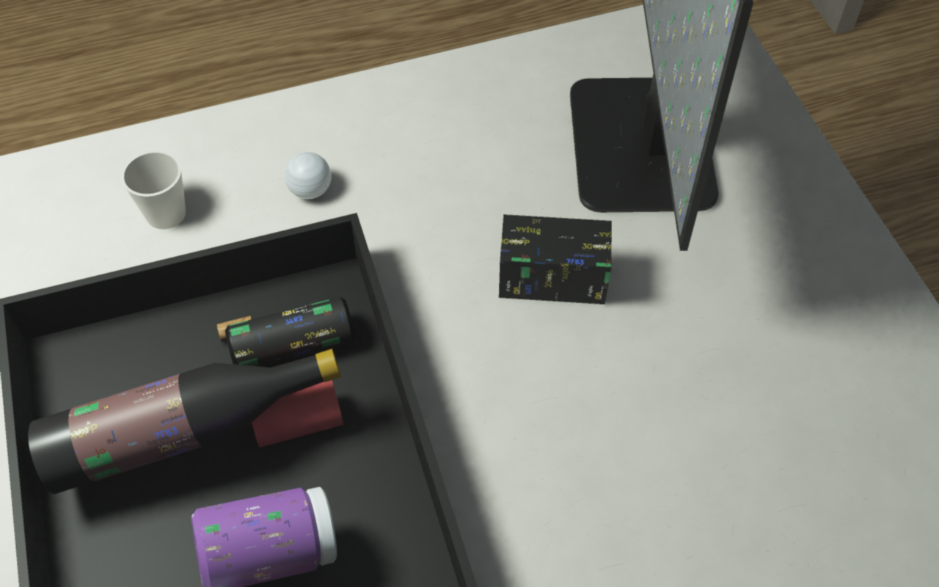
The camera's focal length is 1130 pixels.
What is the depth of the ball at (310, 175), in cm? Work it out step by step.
Physical size ≈ 5.5 cm
Endpoints: (284, 175), (331, 175)
Size in the image = 331 − 284 = 47 px
Depth = focal length × physical size ÷ size in the image = 1130 × 5.5 ÷ 47 = 132.2 cm
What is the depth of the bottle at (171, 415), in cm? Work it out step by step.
Physical size ≈ 30.3 cm
Endpoints: (33, 460), (337, 362)
Size in the image = √((337 − 33)² + (460 − 362)²) = 319 px
Depth = focal length × physical size ÷ size in the image = 1130 × 30.3 ÷ 319 = 107.3 cm
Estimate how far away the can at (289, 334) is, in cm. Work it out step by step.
Physical size ≈ 13.3 cm
Endpoints: (229, 350), (350, 319)
Size in the image = √((350 − 229)² + (350 − 319)²) = 125 px
Depth = focal length × physical size ÷ size in the image = 1130 × 13.3 ÷ 125 = 120.2 cm
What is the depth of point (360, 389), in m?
1.227
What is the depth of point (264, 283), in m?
1.306
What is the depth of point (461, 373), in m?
1.241
